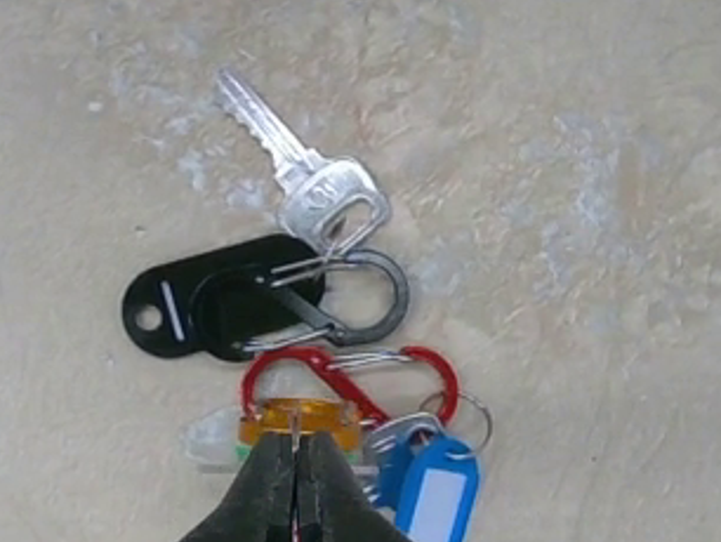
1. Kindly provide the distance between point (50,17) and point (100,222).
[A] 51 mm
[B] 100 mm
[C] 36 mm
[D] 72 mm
[A] 51 mm
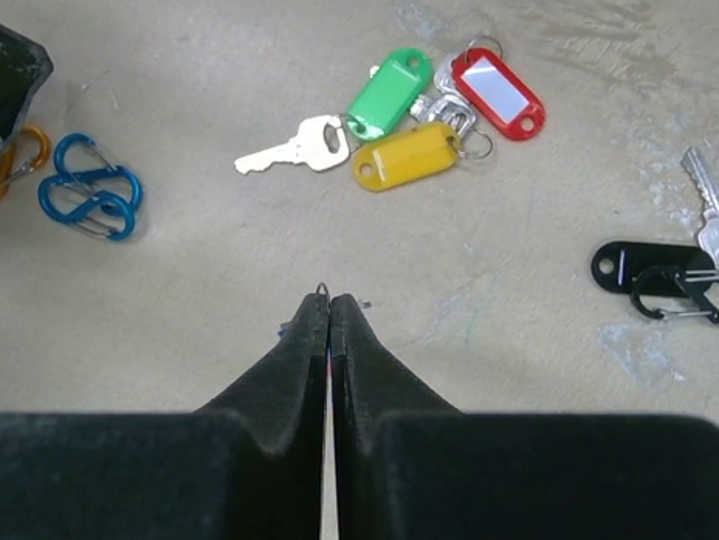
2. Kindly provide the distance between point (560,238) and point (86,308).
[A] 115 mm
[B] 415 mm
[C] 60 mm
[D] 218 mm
[D] 218 mm
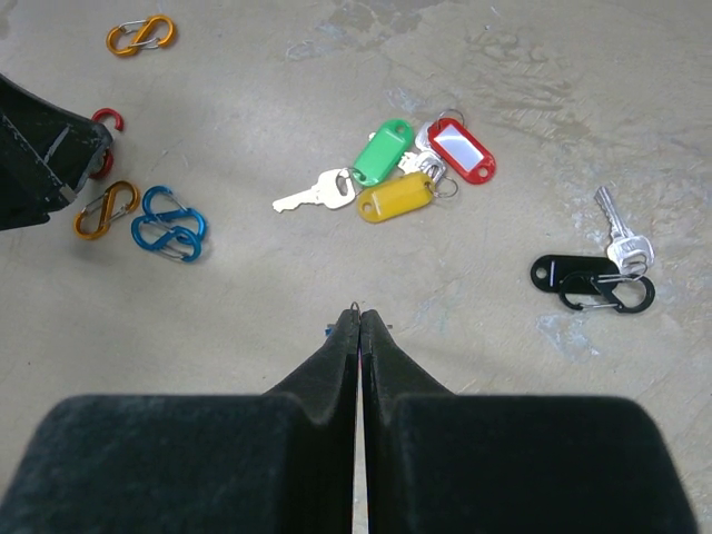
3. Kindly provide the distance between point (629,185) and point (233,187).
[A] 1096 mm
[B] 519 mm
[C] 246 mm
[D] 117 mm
[C] 246 mm
